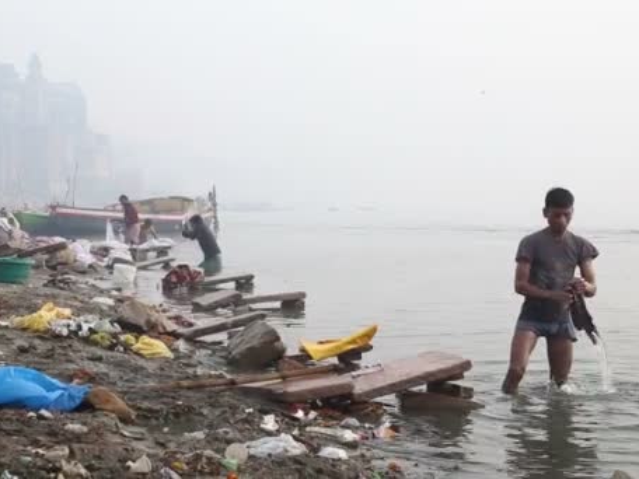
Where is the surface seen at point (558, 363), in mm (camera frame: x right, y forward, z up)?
(2126, 7150, -1104)

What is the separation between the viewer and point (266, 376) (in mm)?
6610

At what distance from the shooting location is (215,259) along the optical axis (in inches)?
934

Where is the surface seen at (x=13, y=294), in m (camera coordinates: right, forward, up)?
(-4.19, 11.07, -0.76)

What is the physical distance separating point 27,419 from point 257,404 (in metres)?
1.89

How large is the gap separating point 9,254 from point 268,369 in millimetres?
10612

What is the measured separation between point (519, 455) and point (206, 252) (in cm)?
1814

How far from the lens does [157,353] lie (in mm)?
8182

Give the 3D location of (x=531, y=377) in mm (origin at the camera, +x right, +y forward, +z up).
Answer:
(2208, 8360, -1436)

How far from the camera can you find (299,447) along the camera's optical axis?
495 cm

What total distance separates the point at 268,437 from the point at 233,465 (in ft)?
2.43

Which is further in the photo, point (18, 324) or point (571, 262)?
point (18, 324)

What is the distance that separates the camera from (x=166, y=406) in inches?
224

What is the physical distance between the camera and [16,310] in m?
9.73

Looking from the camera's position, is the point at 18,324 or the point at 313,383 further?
the point at 18,324

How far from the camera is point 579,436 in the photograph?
609cm

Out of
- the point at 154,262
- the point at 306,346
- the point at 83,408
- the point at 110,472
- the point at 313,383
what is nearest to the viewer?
the point at 110,472

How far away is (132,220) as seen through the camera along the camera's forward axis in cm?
2622

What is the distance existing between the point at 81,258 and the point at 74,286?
556cm

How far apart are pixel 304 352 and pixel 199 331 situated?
211 cm

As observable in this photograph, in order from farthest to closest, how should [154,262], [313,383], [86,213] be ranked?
[86,213] > [154,262] > [313,383]

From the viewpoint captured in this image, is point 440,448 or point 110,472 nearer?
point 110,472

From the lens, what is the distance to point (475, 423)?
637 centimetres
